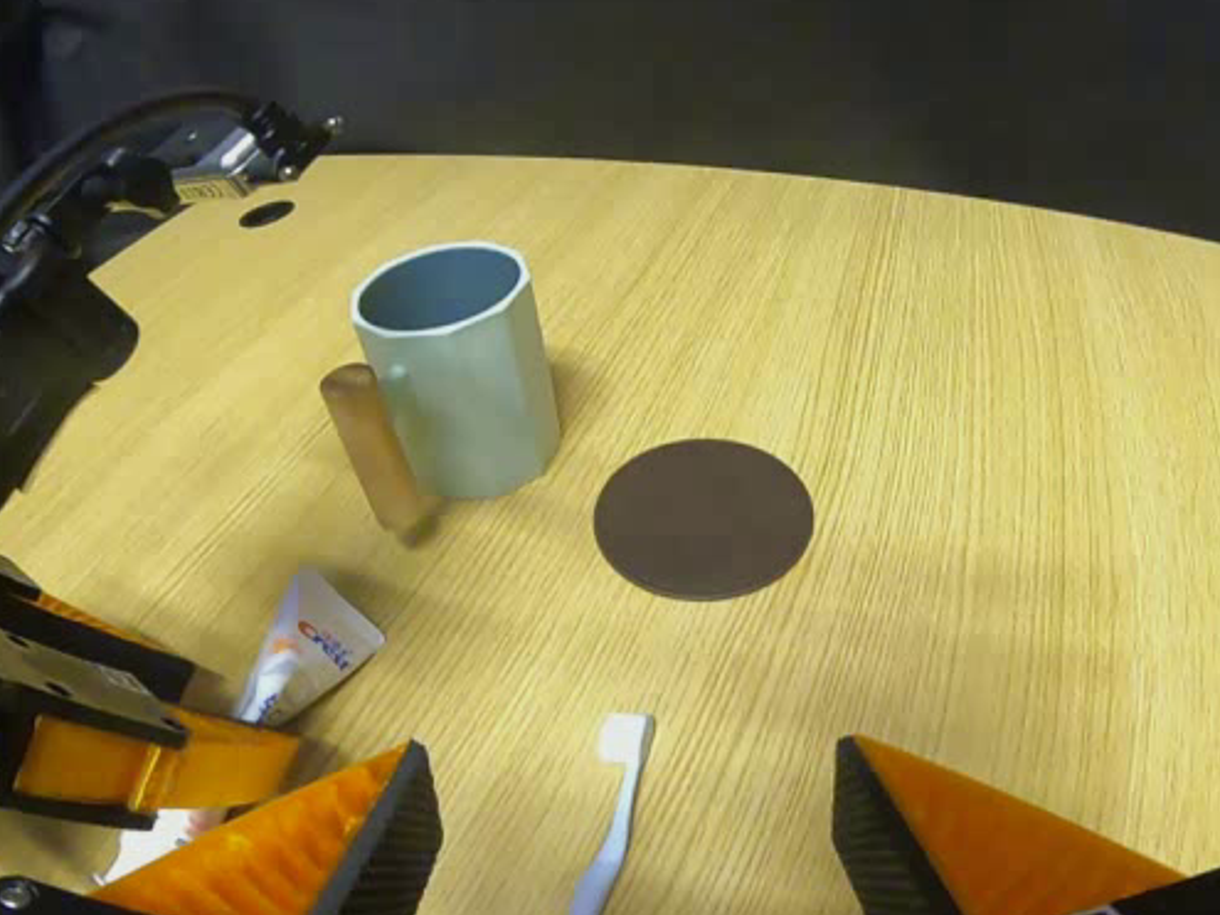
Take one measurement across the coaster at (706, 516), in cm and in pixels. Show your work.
Physical span ≈ 8.5 cm
Opposite edges: (592, 520), (814, 520)
Apparent span = 814 − 592 = 222 px
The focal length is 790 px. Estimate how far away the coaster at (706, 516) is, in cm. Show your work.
Depth = focal length × physical span ÷ apparent span = 790 × 8.5 ÷ 222 = 30.2 cm
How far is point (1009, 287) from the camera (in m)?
0.411
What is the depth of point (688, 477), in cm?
31.5
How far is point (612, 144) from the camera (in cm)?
61.4
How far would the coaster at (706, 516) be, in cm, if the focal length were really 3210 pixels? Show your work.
Depth = focal length × physical span ÷ apparent span = 3210 × 8.5 ÷ 222 = 122.9 cm
